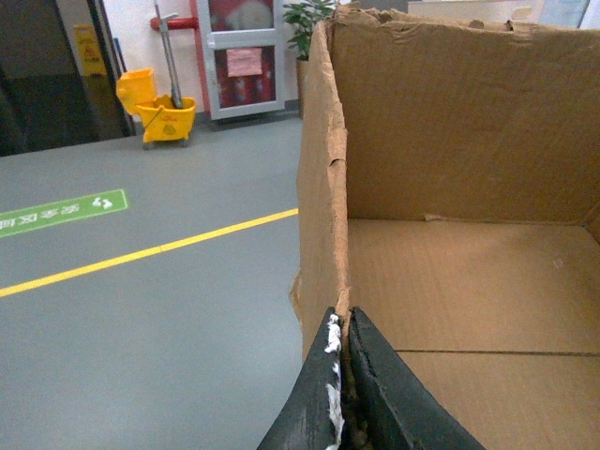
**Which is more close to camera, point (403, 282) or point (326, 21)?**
point (326, 21)

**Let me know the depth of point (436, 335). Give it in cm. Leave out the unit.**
30.1

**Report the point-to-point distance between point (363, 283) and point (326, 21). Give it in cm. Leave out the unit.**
20.5

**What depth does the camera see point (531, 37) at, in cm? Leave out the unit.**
26.2

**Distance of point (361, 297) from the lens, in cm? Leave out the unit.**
32.0

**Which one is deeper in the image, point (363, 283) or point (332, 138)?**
point (363, 283)

